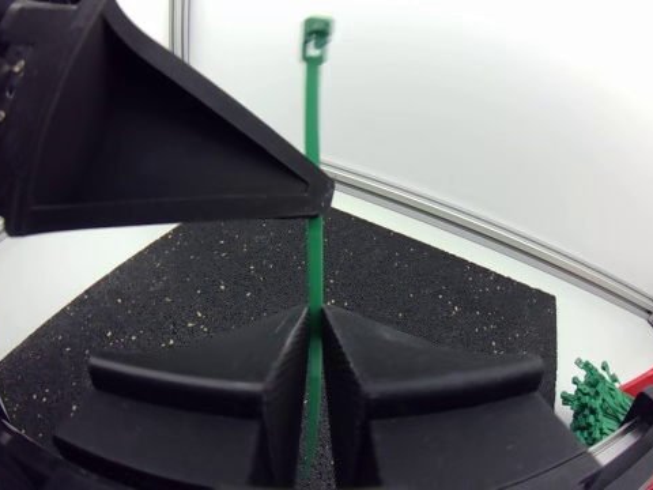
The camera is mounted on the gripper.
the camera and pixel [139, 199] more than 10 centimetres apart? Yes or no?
No.
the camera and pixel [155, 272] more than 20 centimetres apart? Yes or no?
Yes.
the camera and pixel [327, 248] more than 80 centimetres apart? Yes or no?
No.
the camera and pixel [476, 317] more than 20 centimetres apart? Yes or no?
Yes.
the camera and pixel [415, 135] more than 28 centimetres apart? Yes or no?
Yes.
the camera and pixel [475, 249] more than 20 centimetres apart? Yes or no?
Yes.
